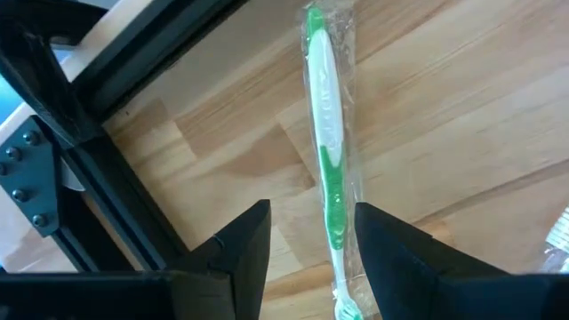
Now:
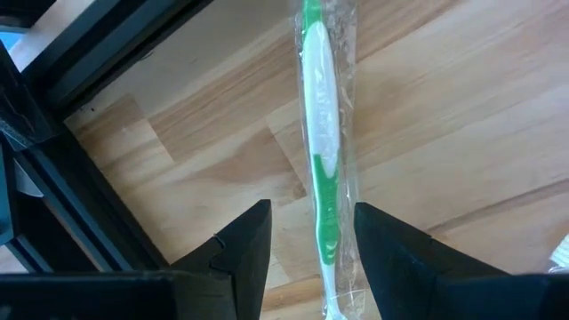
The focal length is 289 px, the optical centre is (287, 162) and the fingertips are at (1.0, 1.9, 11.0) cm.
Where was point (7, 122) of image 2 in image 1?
[60, 124]
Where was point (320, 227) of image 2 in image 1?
[328, 214]
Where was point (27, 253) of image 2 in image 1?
[68, 243]
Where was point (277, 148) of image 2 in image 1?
[288, 143]
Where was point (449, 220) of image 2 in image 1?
[447, 206]
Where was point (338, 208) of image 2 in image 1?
[344, 195]
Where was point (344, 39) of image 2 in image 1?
[344, 43]
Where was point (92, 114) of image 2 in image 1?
[126, 117]
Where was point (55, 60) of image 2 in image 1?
[99, 71]
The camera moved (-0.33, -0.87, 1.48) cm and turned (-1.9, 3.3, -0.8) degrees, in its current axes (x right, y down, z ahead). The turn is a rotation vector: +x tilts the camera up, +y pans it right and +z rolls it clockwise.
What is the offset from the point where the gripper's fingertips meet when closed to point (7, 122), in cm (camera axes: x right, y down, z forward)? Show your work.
In image 1: (60, 124)
Lens distortion: small
With the camera's turn undone = (60, 124) rotated by (1.9, -3.3, 0.8) degrees = (31, 109)
Shift in x = 31 − 7 = 24 px
Pixels from centre = 31 − 287 = -256 px
Depth = (focal length × move right − pixels from centre × move ahead) / shift = (289 × (-0.33) − (-256) × 1.48) / 24 = (-95.37 − (-378.88)) / 24 = 283.51 / 24 = 11.8 cm
Right of the camera ≈ -11.6 cm
Down from the camera ≈ -1.7 cm
From the fingertips = (right, down, depth) − fingertips = (-11.6, -1.7, 11.8) − (1.0, 1.9, 11.0) = (-12.6, -3.6, 0.8) cm
Between the fingers? no
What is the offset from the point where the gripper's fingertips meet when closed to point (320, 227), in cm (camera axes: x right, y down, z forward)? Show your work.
In image 1: (328, 214)
Lens distortion: small
With the camera's turn undone = (328, 214) rotated by (1.9, -3.3, 0.8) degrees = (310, 204)
Shift in y = 204 − 227 = -23 px
Pixels from centre = 204 − 162 = 42 px
Depth = (focal length × move down − pixels from centre × move ahead) / shift = (289 × (-0.87) − 42 × 1.48) / (-23) = (-251.43 − 62.16) / (-23) = -313.59 / (-23) = 13.6 cm
Right of the camera = (x − centre x) × depth / focal length = (320 − 287) × 13.6 / 289 = 1.6 cm
Down from the camera = (y − centre y) × depth / focal length = (227 − 162) × 13.6 / 289 = 3.1 cm
From the fingertips = (right, down, depth) − fingertips = (1.6, 3.1, 13.6) − (1.0, 1.9, 11.0) = (0.6, 1.2, 2.6) cm
Between the fingers? no
